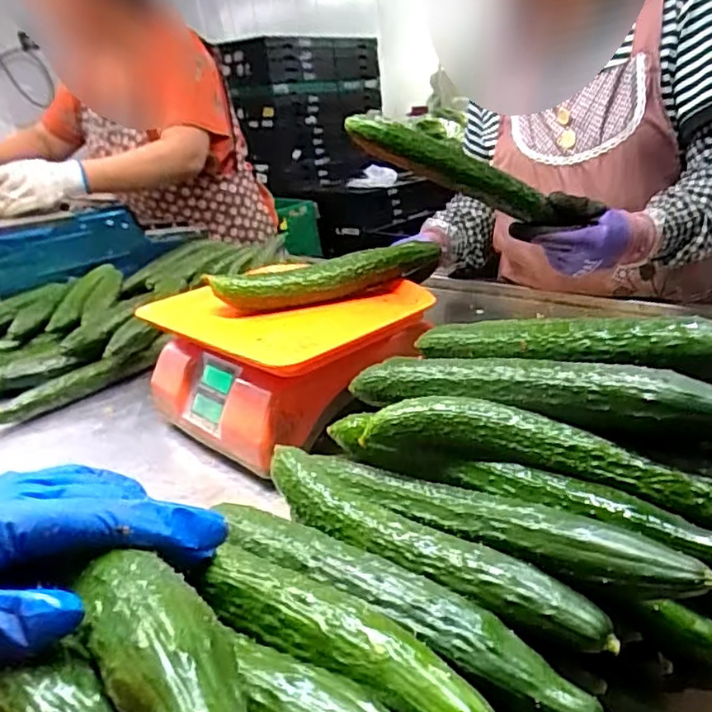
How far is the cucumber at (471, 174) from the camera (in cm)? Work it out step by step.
Edges: (352, 114), (587, 224)
Physical size ≈ 24.8 cm
Size in the image = √((587 - 352)² + (224 - 114)²) = 259 px
Focal length ≈ 620 px
Depth = focal length · physical size / size in the image = 620 · 24.8 / 259 = 59.4 cm
